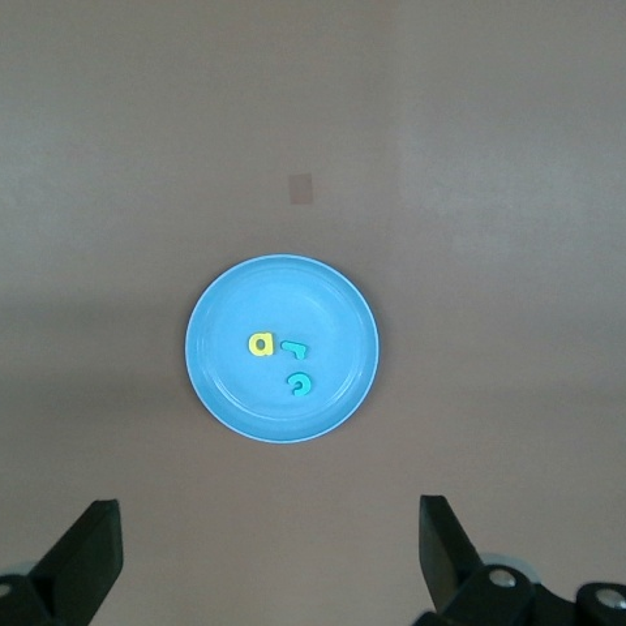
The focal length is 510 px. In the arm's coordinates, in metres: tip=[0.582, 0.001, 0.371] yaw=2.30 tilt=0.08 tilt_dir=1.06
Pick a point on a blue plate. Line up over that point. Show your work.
Blue plate: at (282, 339)
Where the gripper would land: (286, 320)
Gap right in the image ≈ -0.005 m
Gap up in the image ≈ -0.020 m
Image right, in the arm's axes = (cos(yaw), sin(yaw)) = (cos(2.30), sin(2.30)) = (-0.666, 0.746)
Image up, in the arm's axes = (-sin(yaw), cos(yaw)) = (-0.746, -0.666)
Move = gap right * image right + gap up * image up = -0.005 * (-0.666, 0.746) + (-0.020) * (-0.746, -0.666) = (0.018, 0.010) m
Target = tip + move = (0.582, 0.001) + (0.018, 0.010) = (0.600, 0.011) m
Distance to move = sqrt(0.018^2 + 0.010^2) = 0.021 m
Lined up already (within 0.02 m)? 0.021 >= 0.02, so no
